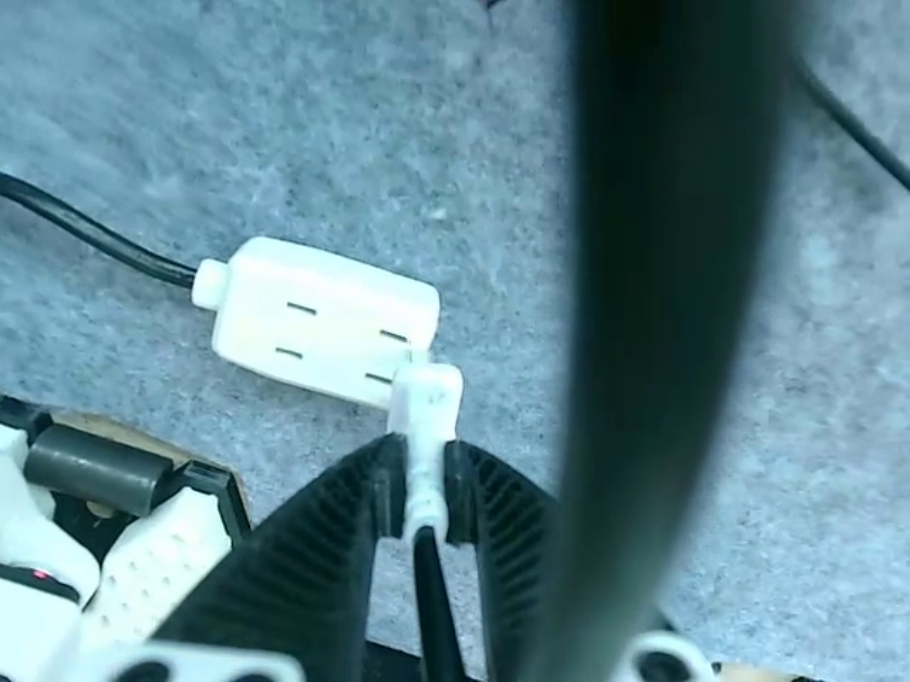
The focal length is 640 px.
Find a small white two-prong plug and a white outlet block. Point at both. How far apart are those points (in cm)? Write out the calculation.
Small white two-prong plug: at (427, 401), depth ≈ 13.8 cm
White outlet block: at (319, 330), depth ≈ 14.9 cm
Difference across the image ≈ 3.0 cm
Depth difference = 14.9 − 13.8 = 1.1 cm
Straight-line distance = √(difference across the image² + depth difference²) = √(3.0² + 1.1²) = 3.2 cm
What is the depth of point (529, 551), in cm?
9.8
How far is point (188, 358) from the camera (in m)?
0.17
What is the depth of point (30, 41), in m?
0.14
